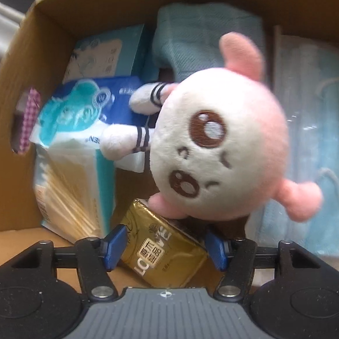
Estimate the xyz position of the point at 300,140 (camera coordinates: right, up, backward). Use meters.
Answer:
(0.100, 0.023, -0.144)

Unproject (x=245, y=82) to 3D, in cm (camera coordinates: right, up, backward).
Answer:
(4.4, 5.0, -11.4)

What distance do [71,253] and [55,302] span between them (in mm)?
41

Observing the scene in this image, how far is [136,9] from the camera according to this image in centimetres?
17.5

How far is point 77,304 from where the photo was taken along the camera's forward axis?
52 millimetres

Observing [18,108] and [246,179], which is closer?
[246,179]

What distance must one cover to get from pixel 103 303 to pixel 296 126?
167mm

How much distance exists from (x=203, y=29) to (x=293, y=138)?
0.374 ft

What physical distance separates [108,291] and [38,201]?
21.1 centimetres

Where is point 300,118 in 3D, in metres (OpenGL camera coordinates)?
(0.102, 0.041, -0.146)

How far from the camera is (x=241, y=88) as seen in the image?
0.110m

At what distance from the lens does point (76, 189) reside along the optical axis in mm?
198

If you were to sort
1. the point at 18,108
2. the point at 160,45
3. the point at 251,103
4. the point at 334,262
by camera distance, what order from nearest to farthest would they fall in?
1. the point at 251,103
2. the point at 334,262
3. the point at 160,45
4. the point at 18,108

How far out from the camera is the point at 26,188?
0.738 ft

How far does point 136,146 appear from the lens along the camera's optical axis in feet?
0.527

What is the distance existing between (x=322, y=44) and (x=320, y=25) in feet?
0.071

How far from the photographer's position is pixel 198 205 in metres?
0.122

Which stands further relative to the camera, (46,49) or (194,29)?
(46,49)

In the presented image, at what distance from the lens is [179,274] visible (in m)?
0.157

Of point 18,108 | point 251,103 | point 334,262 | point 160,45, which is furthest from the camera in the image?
point 18,108

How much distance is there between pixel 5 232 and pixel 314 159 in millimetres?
319

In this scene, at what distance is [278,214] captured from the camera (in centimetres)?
15.0

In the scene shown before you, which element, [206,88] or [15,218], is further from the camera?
[15,218]
